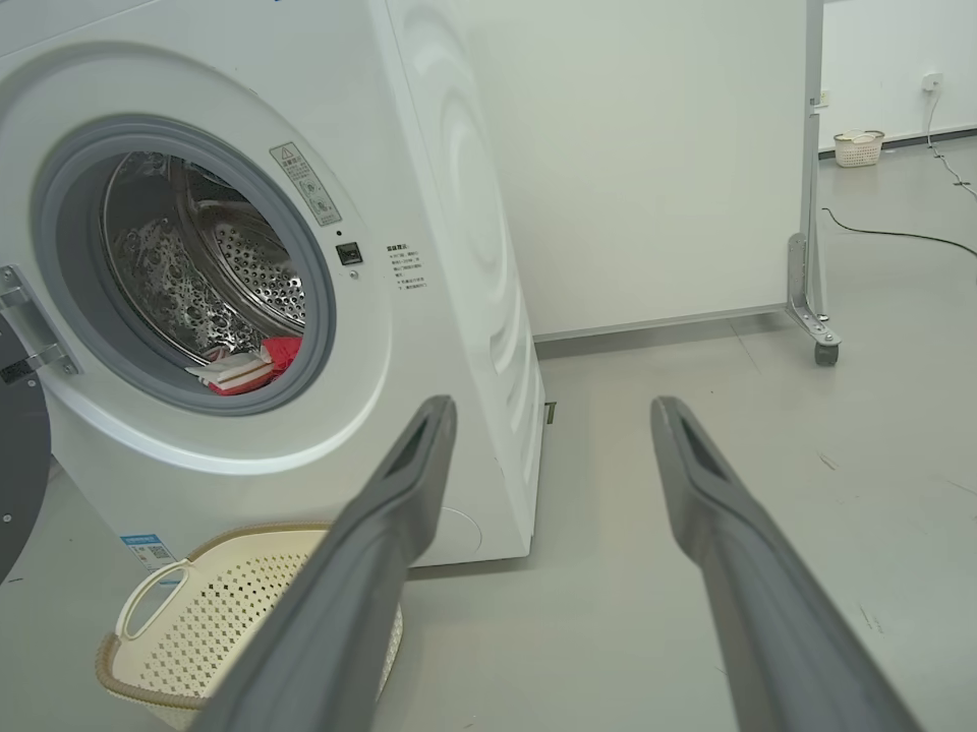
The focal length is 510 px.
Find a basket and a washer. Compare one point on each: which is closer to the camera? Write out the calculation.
Basket: at (165, 662), depth ≈ 55.1 cm
Washer: at (292, 148), depth ≈ 43.7 cm
Depths: 43.7 < 55.1
Closer to the camera: washer
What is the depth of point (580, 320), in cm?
115.3
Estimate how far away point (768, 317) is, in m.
1.207
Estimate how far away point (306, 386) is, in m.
0.565
